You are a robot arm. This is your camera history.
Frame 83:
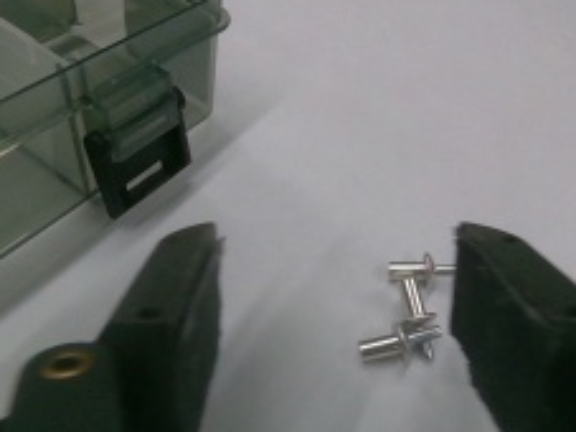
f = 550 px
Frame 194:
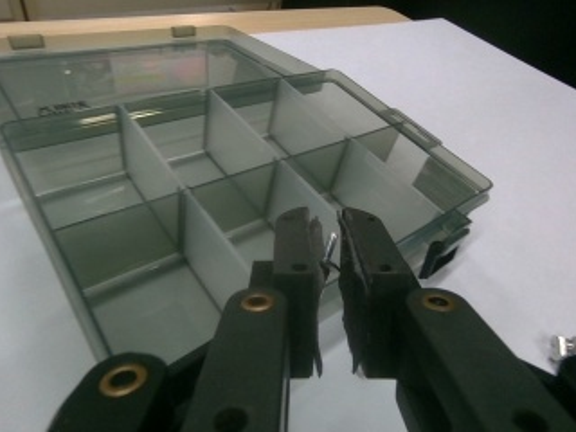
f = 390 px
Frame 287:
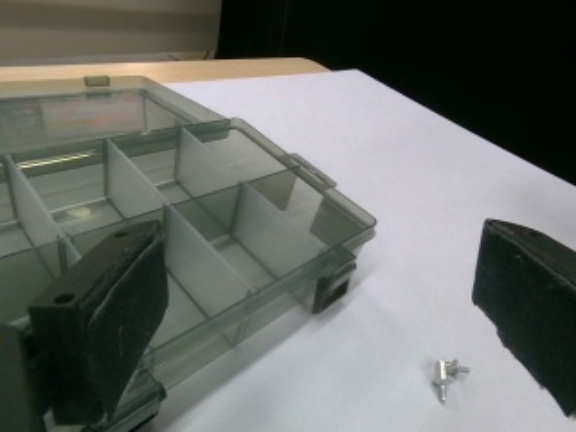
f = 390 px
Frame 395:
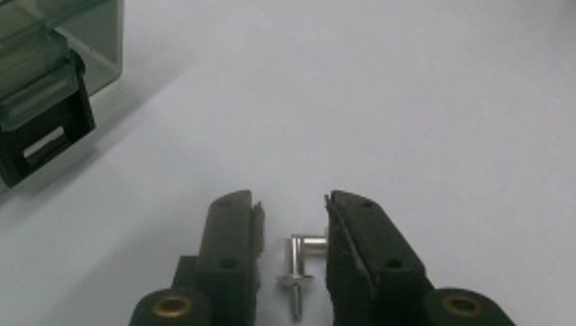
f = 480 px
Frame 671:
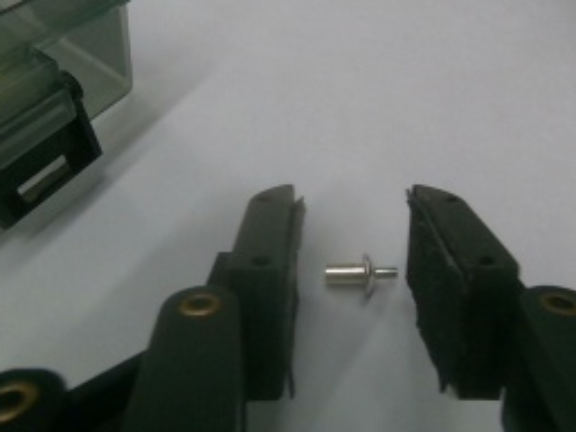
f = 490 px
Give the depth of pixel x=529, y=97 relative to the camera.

16.8cm.

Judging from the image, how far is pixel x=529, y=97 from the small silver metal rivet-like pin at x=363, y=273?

10.4cm.

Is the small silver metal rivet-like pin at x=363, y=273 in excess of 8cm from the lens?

Yes.

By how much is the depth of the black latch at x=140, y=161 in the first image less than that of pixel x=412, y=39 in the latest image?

3.7cm.

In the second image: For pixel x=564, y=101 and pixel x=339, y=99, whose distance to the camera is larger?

Pixel x=564, y=101.

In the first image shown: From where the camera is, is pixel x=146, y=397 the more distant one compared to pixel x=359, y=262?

No.

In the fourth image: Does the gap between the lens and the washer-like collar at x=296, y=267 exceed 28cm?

No.

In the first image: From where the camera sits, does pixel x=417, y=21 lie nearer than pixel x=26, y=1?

No.

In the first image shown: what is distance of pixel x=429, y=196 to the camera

16.3cm.

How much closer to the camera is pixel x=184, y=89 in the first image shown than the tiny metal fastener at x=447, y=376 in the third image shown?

5.5cm.

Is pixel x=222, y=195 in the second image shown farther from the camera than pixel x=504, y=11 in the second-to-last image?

No.

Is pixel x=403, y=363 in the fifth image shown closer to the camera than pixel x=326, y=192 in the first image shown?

Yes.

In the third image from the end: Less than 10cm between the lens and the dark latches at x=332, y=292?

No.

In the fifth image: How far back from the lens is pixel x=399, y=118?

15.0cm.

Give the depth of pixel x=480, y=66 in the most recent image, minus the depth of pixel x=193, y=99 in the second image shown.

-3.3cm.

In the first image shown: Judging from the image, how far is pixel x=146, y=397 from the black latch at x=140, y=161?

7.7cm.

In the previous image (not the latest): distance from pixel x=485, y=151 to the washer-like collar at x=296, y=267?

9.0cm.

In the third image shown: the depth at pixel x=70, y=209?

21.9cm.

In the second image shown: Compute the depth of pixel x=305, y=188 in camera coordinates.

17.0cm.

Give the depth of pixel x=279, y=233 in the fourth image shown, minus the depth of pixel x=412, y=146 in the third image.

-30.7cm.

